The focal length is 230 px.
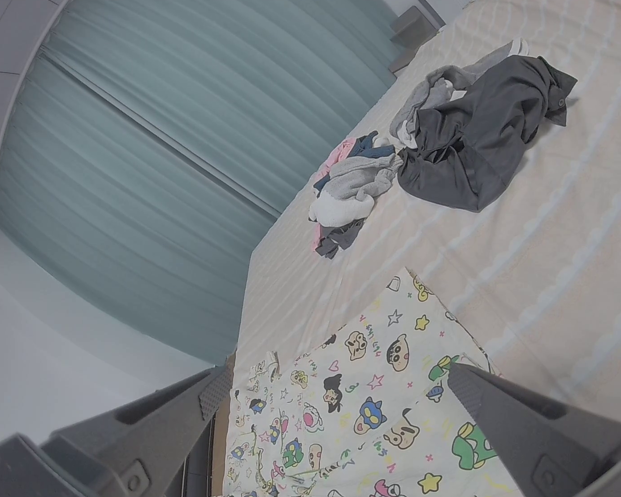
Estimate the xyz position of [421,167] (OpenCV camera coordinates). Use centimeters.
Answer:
(23.3, -17.3, 44.5)

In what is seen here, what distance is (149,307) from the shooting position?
176.6cm

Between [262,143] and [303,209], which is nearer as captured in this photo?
[303,209]

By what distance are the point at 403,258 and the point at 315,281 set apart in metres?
0.28

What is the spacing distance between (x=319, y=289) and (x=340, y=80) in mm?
1479

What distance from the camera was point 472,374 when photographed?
0.07m

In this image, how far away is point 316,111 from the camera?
142.7cm

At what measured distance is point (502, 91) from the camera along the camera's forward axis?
0.796 feet

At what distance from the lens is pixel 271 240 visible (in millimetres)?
1314

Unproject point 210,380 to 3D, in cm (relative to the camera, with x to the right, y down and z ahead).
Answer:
(-3.8, 4.9, 7.7)

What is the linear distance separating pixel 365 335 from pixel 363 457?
0.18 meters

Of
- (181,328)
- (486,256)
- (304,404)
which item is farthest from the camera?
(181,328)

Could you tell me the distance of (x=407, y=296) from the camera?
324mm

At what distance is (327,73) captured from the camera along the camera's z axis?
4.363 ft

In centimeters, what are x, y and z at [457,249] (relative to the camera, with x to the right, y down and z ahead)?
(21.0, 0.0, 29.5)

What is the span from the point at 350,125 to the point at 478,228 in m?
1.47

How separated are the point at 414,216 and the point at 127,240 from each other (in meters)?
1.96

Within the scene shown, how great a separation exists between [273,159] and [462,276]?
1.47 m

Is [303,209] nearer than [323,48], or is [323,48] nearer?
[303,209]

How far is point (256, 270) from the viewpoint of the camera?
1.21 m

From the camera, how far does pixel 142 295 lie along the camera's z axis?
5.636ft

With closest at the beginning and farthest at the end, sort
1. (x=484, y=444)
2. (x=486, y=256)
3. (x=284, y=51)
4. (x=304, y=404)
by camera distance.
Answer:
(x=484, y=444)
(x=486, y=256)
(x=304, y=404)
(x=284, y=51)

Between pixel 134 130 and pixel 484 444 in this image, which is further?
pixel 134 130
